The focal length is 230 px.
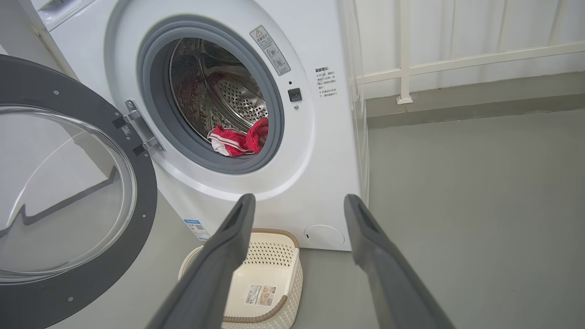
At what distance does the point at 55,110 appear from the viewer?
0.363 meters

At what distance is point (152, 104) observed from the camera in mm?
482

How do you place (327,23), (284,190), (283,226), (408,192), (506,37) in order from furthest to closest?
(506,37) > (408,192) > (283,226) > (284,190) > (327,23)

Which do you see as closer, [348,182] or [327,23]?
[327,23]

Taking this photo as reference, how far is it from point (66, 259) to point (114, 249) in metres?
0.075

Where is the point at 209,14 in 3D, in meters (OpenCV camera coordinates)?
(-0.131, -0.236, 0.345)

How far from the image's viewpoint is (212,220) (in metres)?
0.661

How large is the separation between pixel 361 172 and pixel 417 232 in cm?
29.3

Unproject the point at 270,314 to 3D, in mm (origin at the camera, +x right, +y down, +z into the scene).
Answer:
(-37, 260, 384)

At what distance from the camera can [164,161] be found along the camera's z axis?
0.576m

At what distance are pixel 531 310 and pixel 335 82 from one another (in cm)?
55.9

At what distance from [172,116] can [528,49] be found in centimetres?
133.9

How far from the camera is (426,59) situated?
99.3cm

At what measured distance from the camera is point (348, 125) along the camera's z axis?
374 millimetres

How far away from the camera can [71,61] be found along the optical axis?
0.444 meters

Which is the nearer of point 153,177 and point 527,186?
point 153,177

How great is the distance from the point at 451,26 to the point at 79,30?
1215 mm

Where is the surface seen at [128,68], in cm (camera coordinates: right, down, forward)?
(-33.3, -19.4, 44.2)

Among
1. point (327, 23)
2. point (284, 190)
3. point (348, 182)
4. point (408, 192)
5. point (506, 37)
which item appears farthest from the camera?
point (506, 37)

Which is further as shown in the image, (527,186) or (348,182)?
(527,186)

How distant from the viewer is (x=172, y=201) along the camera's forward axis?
0.659m

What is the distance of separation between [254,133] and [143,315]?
591 mm

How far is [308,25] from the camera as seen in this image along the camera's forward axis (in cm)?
30.4
